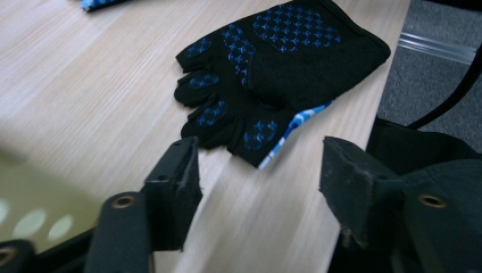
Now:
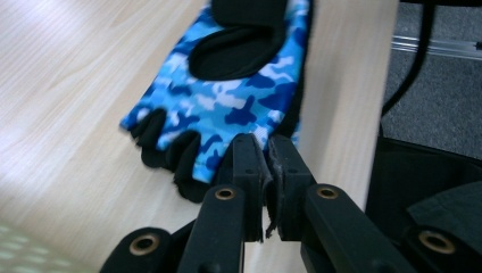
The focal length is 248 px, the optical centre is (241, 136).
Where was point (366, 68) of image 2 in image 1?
[381, 24]
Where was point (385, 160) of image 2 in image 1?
[381, 133]
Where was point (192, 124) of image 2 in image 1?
moved
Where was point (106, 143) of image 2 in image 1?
[97, 65]
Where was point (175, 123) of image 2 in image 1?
moved
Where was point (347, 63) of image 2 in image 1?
[362, 16]
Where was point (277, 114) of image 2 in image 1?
moved
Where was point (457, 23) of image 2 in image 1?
[462, 27]
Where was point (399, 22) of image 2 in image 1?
[406, 18]
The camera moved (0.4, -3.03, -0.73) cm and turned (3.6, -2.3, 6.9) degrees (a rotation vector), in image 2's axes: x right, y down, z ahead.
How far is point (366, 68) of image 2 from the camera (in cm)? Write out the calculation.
Same point in image 1: (381, 24)
Lens distortion: small
Corrected for the turn = (381, 24) rotated by (-3.6, 2.3, -6.9) degrees = (377, 24)
Shift in y = 24 - 68 = -44 px
Pixels from centre = 24 - 136 = -112 px
Depth = (focal length * move down - pixels from centre * move ahead) / shift = (248 * (-3.03) - (-112) * (-0.73)) / (-44) = (-751.44 - 81.76) / (-44) = -833.2 / (-44) = 18.9 cm
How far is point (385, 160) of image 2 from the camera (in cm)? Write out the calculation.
Same point in image 1: (381, 133)
Lens distortion: small
Corrected for the turn = (381, 133) rotated by (-3.6, 2.3, -6.9) degrees = (394, 131)
Shift in y = 131 - 160 = -29 px
Pixels from centre = 131 - 136 = -5 px
Depth = (focal length * move down - pixels from centre * move ahead) / shift = (248 * (-3.03) - (-5) * (-0.73)) / (-29) = (-751.44 - 3.65) / (-29) = -755.09 / (-29) = 26.0 cm
